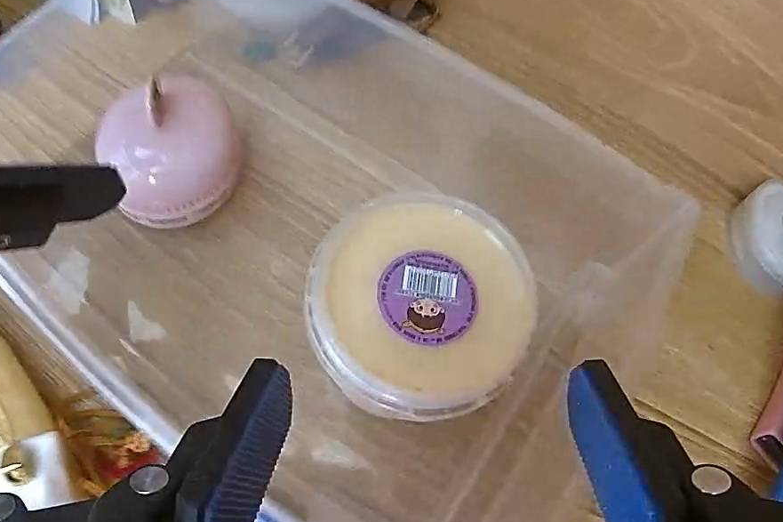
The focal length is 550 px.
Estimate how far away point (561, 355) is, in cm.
23.3
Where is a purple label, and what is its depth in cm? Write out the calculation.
Location: (427, 297)
Edges: (404, 254), (451, 341)
Span in pixels = √((451 - 404)² + (341 - 254)²) = 99 px
Real span ≈ 3.0 cm
Depth = focal length × real span / span in pixels = 550 × 3.0 / 99 = 16.7 cm
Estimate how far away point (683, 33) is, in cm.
26.2
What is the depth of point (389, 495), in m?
0.194
